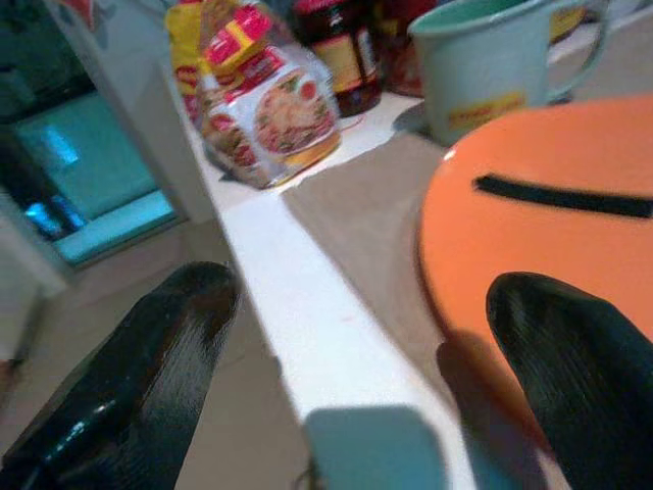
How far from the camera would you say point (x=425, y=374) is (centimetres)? 15.9 cm
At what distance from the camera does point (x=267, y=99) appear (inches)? 12.2 in
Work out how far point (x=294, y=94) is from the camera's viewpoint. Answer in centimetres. 31.9 cm
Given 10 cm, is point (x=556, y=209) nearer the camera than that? no
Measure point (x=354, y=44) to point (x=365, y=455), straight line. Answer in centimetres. 34.0 cm
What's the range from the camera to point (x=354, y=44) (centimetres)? 37.2 cm
